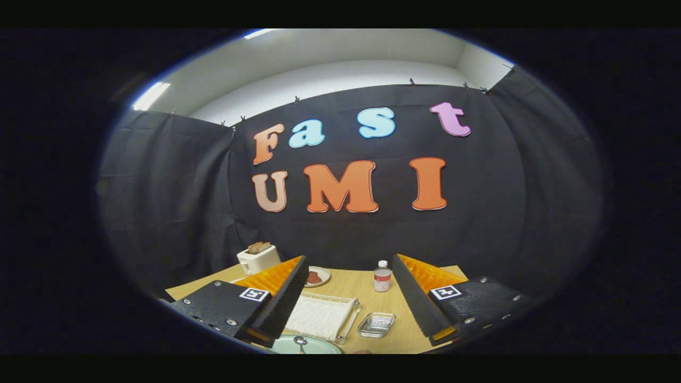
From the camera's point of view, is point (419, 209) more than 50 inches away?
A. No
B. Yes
A
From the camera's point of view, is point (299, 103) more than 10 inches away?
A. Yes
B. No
A
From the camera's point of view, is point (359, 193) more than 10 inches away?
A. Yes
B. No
A
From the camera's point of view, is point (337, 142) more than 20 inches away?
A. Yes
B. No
A
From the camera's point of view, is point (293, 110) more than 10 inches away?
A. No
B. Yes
B
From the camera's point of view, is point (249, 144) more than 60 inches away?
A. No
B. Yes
A
